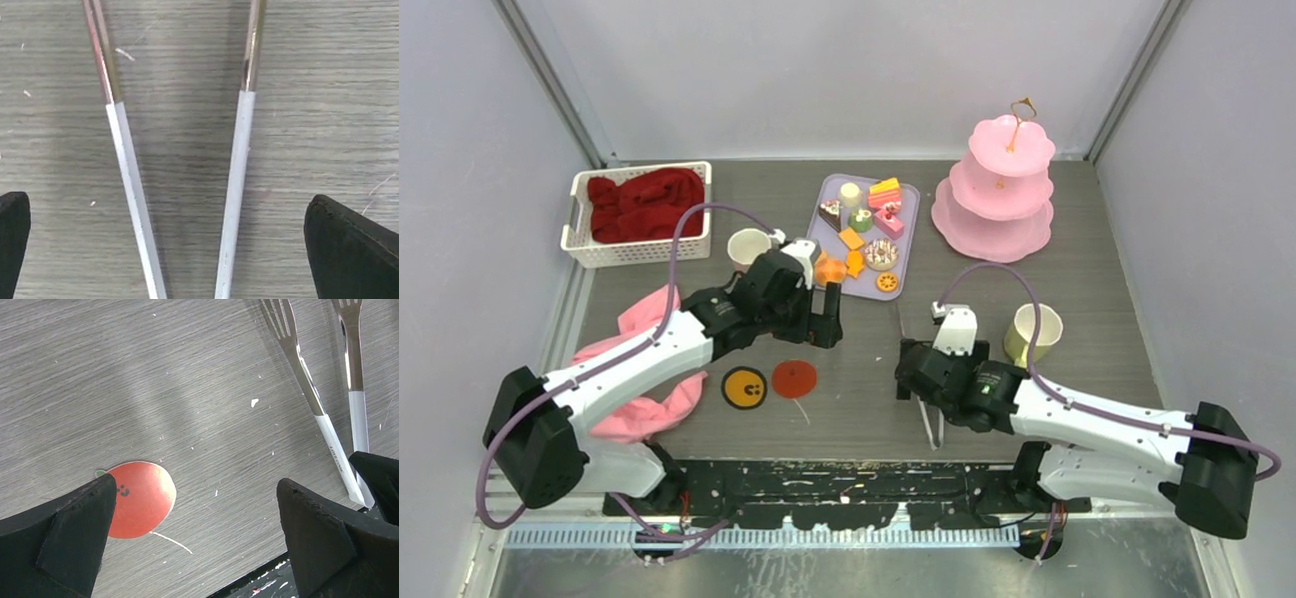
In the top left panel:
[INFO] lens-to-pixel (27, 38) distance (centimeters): 21.2
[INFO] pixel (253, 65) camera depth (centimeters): 21.3
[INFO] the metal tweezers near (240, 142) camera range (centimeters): 21.7
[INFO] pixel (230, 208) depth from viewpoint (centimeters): 21.9
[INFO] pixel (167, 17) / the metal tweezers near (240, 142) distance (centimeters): 6.5
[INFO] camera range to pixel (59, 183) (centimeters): 21.9
